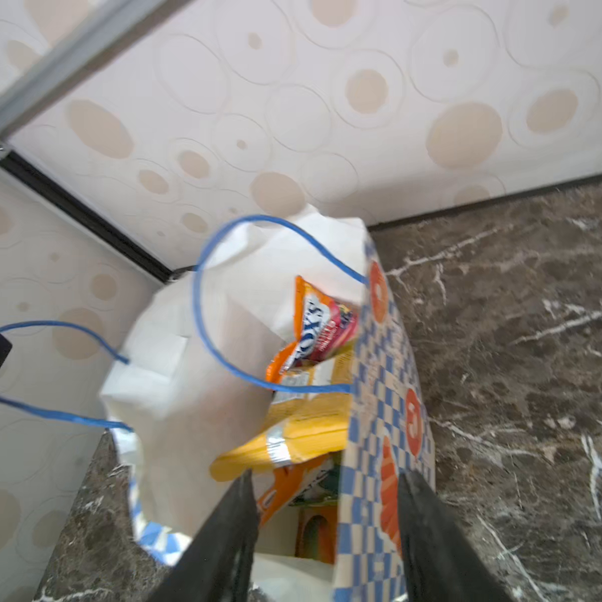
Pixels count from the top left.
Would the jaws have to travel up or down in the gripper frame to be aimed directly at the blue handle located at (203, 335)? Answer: down
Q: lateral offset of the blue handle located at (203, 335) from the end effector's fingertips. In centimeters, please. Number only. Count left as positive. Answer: +13.4
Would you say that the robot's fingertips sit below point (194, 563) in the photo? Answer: no
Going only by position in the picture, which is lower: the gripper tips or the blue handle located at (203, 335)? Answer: the gripper tips
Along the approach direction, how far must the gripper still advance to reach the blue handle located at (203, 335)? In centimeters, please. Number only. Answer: 24.3
